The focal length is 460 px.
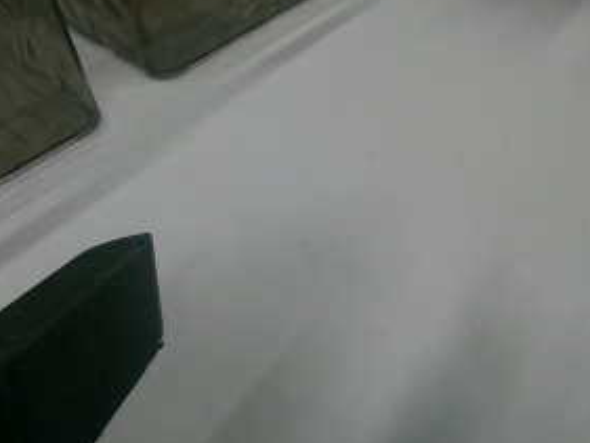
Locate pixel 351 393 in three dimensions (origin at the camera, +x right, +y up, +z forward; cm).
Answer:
(1.6, -4.7, 12.5)

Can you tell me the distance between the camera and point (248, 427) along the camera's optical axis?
0.120 metres

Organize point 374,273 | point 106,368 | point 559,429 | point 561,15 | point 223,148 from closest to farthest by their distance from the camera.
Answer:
point 106,368 < point 559,429 < point 374,273 < point 223,148 < point 561,15

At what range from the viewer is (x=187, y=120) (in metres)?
0.194

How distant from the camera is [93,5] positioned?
0.673ft

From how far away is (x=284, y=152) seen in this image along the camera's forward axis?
183mm

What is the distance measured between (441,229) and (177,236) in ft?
0.301

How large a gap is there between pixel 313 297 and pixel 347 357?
22mm

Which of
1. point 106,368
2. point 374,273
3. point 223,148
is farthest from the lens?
point 223,148

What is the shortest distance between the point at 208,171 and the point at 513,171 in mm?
121

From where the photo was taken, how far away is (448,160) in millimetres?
181

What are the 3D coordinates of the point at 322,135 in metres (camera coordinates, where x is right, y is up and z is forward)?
(0.012, 0.036, 0.189)

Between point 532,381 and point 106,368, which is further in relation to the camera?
point 532,381

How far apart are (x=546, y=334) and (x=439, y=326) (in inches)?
1.33

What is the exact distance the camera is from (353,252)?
0.153m

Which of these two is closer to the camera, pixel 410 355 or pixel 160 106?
pixel 410 355

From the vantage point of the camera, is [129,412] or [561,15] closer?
[129,412]

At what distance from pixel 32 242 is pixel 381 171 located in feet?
0.406

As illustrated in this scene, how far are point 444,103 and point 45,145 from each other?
16.5 cm

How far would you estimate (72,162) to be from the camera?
0.179 metres

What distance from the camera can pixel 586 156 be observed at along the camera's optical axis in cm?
18.3

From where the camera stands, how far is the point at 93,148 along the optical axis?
184mm

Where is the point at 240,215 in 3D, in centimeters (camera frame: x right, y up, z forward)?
(-1.9, 0.2, 16.3)
